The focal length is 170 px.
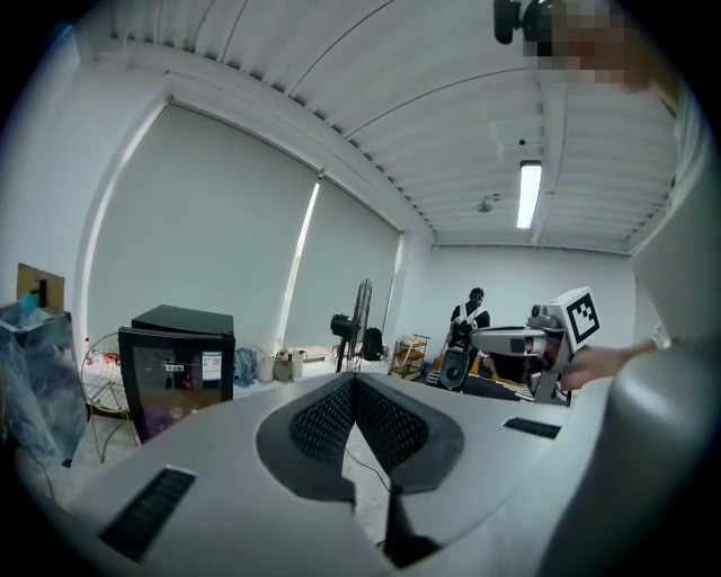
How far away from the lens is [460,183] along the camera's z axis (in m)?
1.749

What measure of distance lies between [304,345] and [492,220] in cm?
332.1

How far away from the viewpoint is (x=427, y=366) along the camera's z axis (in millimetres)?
2942

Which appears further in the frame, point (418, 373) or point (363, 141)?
point (418, 373)

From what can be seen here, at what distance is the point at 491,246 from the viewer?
2.744 meters

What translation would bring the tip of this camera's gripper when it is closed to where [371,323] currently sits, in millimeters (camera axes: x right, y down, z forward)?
(202, 465, 2460)

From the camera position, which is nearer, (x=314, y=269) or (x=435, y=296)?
(x=314, y=269)

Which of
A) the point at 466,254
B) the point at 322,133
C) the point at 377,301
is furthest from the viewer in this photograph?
the point at 466,254

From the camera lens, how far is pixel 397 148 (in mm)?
1493

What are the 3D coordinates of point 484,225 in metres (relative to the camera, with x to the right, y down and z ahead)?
(2.244, -1.132, 2.497)

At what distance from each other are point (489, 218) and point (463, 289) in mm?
1369

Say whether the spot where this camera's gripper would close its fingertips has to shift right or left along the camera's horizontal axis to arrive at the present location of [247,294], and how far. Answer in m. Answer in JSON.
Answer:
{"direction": "left", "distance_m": 0.963}

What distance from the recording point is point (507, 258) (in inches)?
99.81

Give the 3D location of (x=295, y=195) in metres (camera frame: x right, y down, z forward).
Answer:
(-0.607, -0.935, 1.507)

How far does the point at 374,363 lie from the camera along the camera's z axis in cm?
239.1

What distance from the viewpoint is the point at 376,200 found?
214.7 centimetres

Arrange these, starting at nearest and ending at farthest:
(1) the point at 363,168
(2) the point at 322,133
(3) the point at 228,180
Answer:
(3) the point at 228,180 < (2) the point at 322,133 < (1) the point at 363,168

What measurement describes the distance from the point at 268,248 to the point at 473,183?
2430 millimetres

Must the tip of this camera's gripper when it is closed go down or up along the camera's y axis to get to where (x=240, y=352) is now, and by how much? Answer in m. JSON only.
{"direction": "down", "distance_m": 0.494}

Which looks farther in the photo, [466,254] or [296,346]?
[466,254]

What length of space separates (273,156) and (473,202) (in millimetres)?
2560

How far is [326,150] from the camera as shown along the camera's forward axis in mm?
1417

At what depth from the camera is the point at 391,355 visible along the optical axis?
267.5cm

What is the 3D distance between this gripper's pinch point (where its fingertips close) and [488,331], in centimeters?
20.5

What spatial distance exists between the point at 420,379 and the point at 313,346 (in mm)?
2084

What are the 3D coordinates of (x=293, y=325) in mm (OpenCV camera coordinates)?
(-654, 359, 1672)

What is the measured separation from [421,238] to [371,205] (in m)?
1.324
